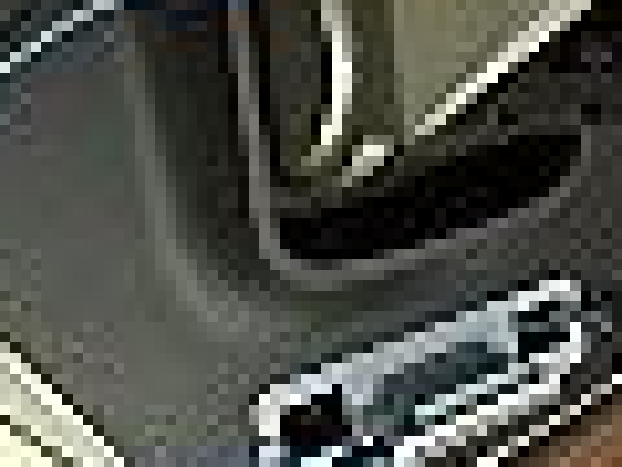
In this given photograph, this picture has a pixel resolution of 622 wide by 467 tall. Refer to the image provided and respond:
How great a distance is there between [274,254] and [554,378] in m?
0.224

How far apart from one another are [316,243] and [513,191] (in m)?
0.132

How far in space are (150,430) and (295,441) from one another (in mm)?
83

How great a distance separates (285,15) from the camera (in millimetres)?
391

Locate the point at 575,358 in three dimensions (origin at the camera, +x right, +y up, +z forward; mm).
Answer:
(157, -76, 603)

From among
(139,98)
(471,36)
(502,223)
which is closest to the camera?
(471,36)

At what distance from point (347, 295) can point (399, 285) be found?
0.036 meters

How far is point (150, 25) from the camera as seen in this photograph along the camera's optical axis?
1.351 feet

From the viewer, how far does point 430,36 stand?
353mm

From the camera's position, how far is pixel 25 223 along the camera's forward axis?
1.303 feet

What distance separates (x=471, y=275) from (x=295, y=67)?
207mm

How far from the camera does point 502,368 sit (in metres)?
0.548

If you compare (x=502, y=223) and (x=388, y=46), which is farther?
(x=502, y=223)

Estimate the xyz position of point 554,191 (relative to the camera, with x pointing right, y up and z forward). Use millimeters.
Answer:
(130, 23, 540)

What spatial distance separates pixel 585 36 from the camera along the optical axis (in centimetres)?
33.9

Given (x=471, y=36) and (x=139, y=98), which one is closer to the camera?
(x=471, y=36)

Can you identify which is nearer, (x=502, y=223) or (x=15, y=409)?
(x=15, y=409)

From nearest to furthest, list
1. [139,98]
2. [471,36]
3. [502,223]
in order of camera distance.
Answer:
[471,36] → [139,98] → [502,223]

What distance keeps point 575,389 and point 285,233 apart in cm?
25.1

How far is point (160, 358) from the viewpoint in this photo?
1.444ft

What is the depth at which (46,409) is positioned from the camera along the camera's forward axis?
428 millimetres

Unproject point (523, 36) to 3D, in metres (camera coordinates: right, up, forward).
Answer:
(0.069, 0.066, 0.329)

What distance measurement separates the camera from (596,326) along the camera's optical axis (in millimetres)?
620
